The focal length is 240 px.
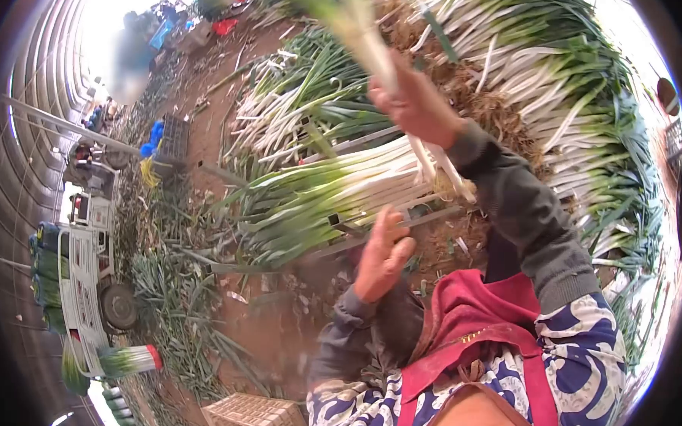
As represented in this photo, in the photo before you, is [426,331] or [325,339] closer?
[325,339]

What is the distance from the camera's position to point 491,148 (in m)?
0.207

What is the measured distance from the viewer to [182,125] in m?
1.413

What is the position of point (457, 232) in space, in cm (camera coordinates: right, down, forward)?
(41.9, 7.4, 77.1)

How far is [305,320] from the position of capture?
3.026 ft

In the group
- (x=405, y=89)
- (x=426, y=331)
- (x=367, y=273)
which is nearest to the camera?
(x=405, y=89)

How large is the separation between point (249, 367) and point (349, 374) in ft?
3.314

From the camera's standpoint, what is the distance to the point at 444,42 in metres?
0.632

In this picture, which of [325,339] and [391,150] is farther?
[391,150]

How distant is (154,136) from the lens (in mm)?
1196

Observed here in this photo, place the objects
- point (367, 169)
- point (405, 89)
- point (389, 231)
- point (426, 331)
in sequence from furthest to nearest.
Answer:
point (367, 169), point (426, 331), point (389, 231), point (405, 89)

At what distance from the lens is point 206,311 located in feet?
3.585

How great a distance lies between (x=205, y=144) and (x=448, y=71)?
1.456m

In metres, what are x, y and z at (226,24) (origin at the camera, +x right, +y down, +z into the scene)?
(-1.183, -1.953, 1.609)

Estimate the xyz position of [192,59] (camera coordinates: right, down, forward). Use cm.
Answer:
(-158.8, -162.8, 171.2)

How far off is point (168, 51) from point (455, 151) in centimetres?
393.3

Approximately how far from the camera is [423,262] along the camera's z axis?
79.7 cm

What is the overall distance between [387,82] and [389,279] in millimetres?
256

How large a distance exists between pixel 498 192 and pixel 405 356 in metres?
0.362

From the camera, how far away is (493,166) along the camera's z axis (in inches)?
8.32

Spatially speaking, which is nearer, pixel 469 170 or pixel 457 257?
pixel 469 170

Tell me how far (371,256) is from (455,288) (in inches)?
13.41

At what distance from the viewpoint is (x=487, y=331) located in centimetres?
22.4
